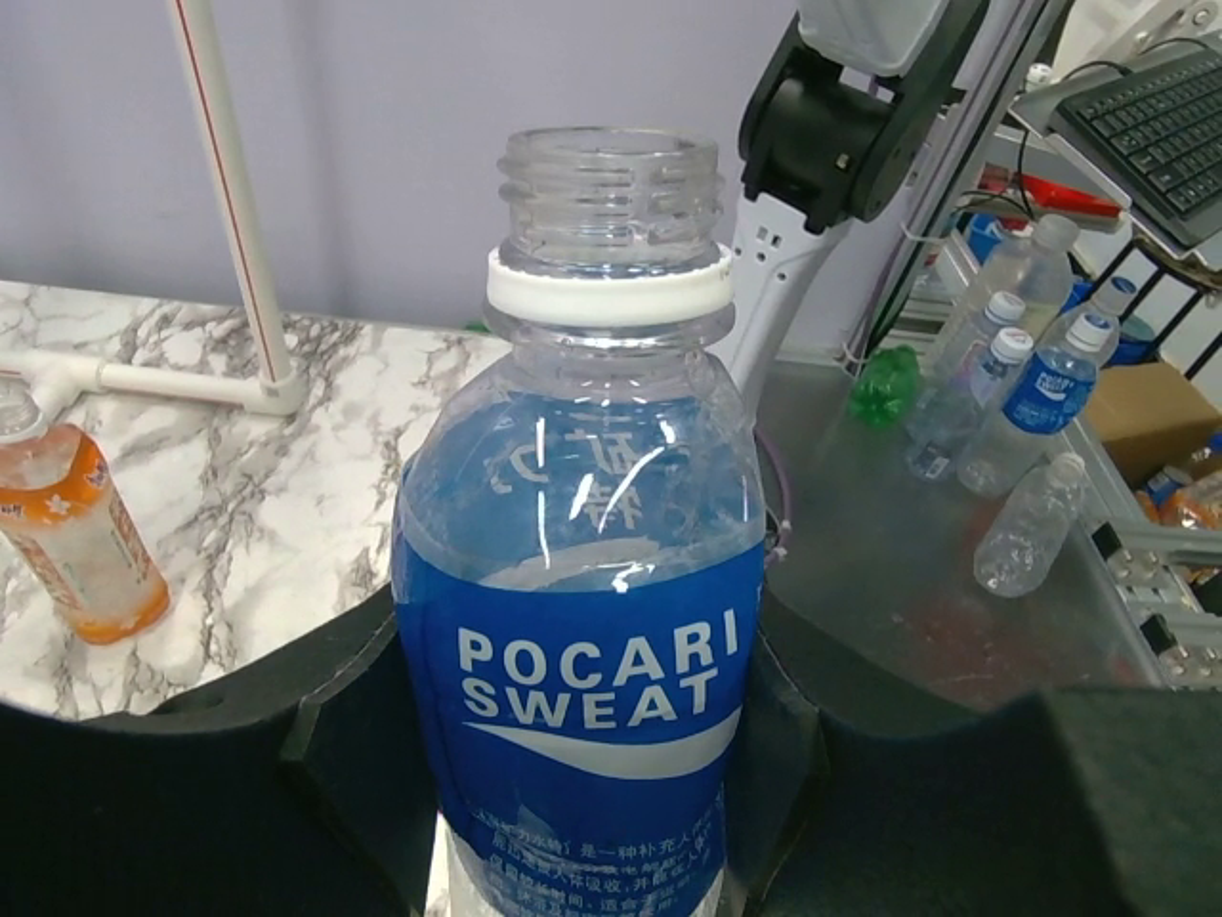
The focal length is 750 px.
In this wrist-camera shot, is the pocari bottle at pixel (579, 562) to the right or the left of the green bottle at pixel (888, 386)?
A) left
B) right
A

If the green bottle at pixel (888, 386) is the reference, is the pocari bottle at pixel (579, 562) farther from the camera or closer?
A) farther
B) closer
B

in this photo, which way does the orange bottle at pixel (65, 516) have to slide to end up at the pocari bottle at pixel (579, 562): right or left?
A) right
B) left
A

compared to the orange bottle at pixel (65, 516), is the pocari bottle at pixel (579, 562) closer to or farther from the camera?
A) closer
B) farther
A

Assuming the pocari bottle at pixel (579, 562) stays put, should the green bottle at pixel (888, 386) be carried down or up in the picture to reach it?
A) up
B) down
B

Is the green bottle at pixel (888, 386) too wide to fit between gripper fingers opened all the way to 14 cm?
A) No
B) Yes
A

